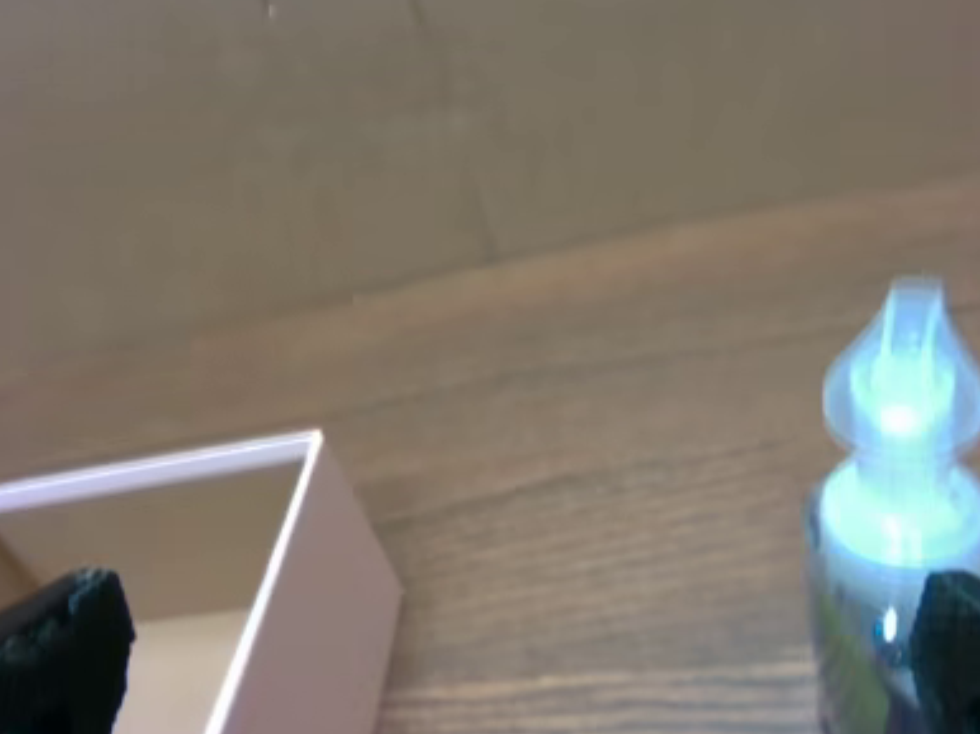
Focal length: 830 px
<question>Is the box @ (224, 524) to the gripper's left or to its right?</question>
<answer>Left</answer>
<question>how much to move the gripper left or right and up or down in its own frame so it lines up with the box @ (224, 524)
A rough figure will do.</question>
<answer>Left 0.13 meters, down 0.18 meters</answer>
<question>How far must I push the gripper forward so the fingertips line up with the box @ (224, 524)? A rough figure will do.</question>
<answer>0.24 meters</answer>
